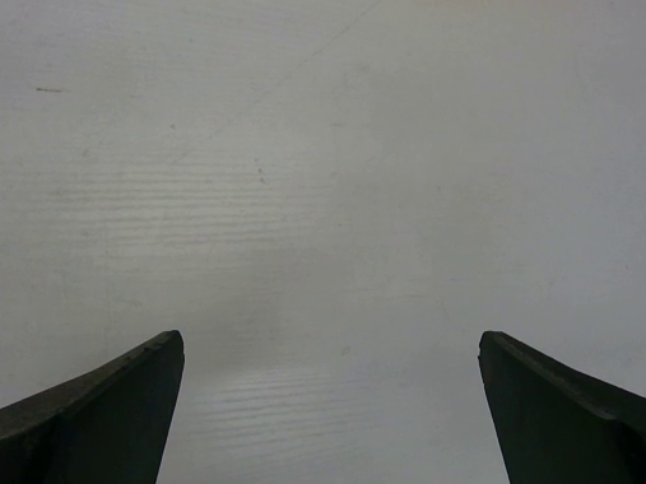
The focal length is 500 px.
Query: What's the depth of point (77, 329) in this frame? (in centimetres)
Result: Close to 21.2 centimetres.
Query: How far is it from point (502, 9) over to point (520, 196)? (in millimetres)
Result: Around 110 millimetres, point to point.
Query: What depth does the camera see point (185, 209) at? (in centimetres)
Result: 23.0 centimetres.
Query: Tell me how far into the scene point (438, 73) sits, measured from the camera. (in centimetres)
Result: Around 27.9 centimetres.
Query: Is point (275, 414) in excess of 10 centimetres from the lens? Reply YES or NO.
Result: YES
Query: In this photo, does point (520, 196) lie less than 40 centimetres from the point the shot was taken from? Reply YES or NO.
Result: YES
